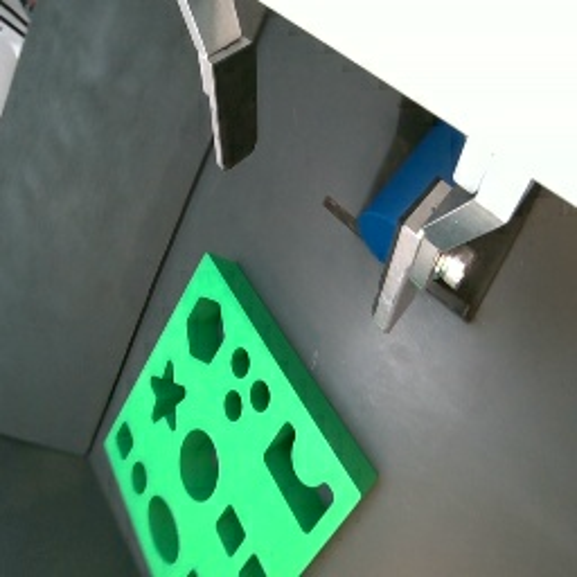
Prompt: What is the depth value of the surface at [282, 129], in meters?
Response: 0.395 m or so.

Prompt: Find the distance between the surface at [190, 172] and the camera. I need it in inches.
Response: Estimated at 17.5 in.

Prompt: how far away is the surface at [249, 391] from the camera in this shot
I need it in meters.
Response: The camera is 0.330 m from the surface at [249, 391].

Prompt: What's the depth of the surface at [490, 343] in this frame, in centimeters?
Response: Around 27.9 cm.

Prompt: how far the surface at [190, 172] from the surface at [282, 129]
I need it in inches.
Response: The distance is about 5.1 in.

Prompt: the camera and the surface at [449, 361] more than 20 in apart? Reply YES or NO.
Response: NO.

